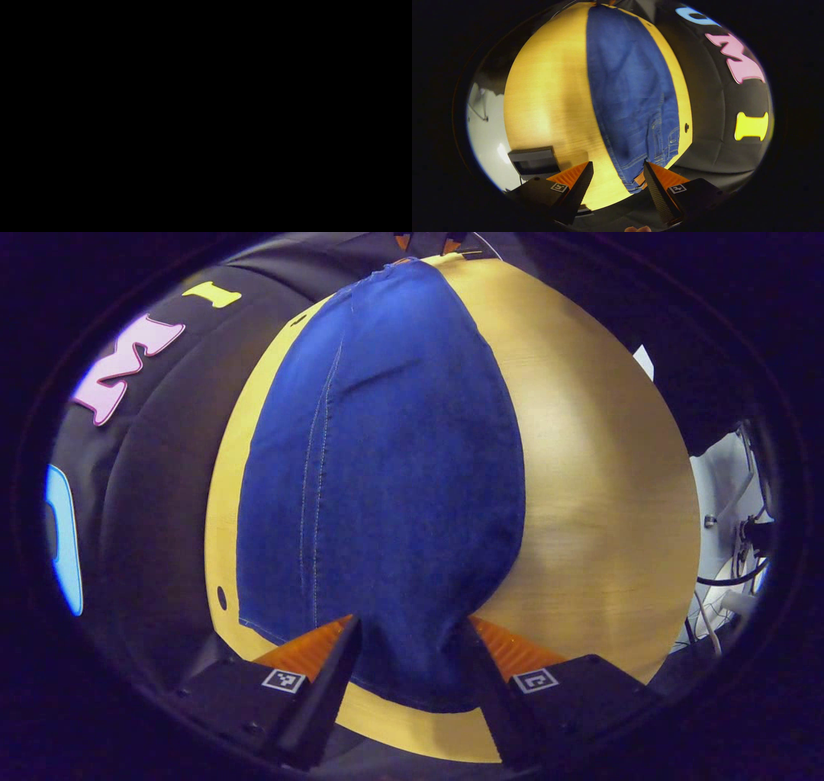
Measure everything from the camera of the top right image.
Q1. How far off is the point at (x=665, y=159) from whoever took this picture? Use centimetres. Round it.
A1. 28 centimetres

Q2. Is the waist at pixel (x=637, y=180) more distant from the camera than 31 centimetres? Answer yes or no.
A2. No

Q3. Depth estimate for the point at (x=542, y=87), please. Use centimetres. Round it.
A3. 12 centimetres

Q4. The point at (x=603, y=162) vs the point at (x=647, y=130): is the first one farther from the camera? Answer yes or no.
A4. No

